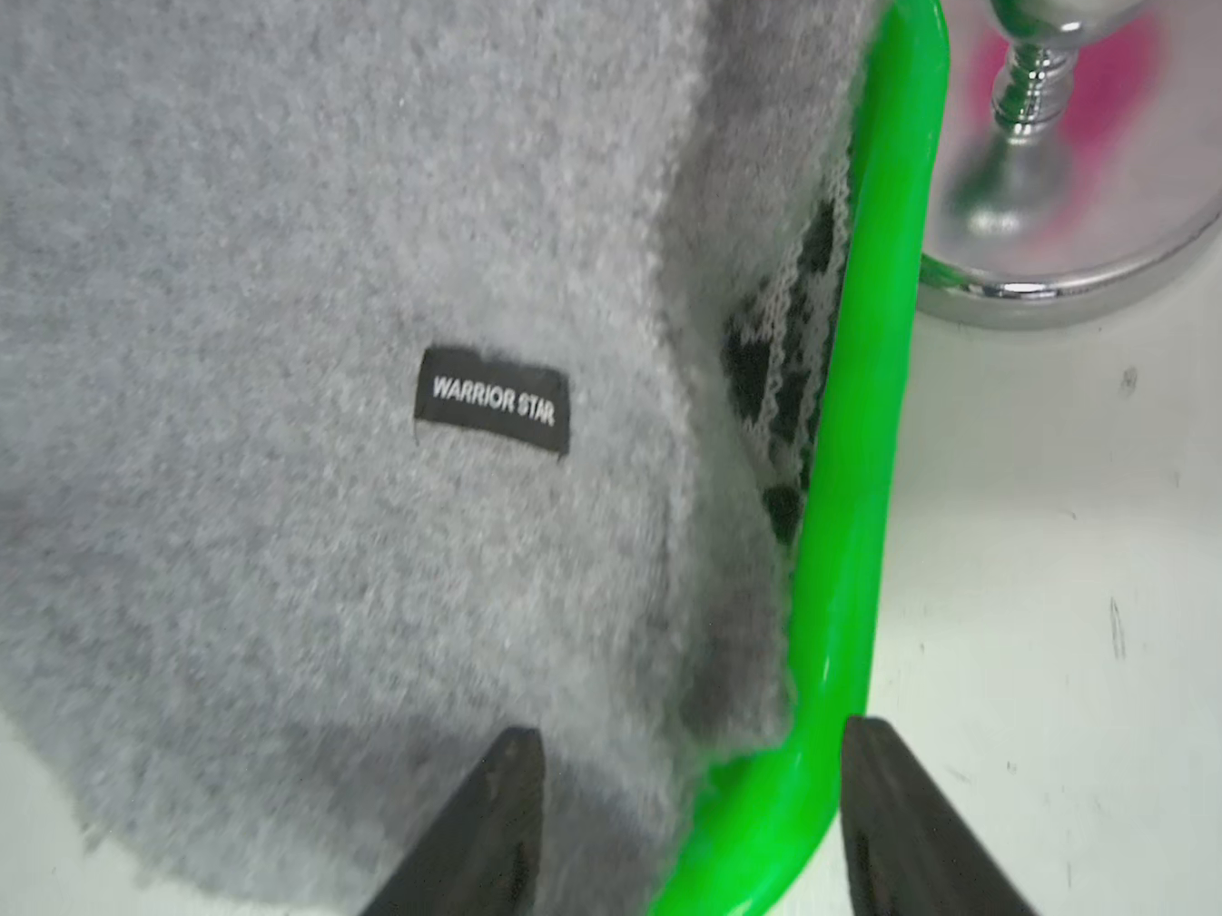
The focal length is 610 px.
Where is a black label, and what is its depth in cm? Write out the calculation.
Location: (507, 399)
Edge pixels: (488, 431), (505, 361)
Apparent size = sqrt((505 - 488)**2 + (431 - 361)**2) = 72 px
Physical size ~ 1.6 cm
Depth = focal length * physical size / apparent size = 610 * 1.6 / 72 = 13.6 cm
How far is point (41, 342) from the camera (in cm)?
19.9
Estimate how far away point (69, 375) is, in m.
0.198
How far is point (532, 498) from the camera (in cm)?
13.7
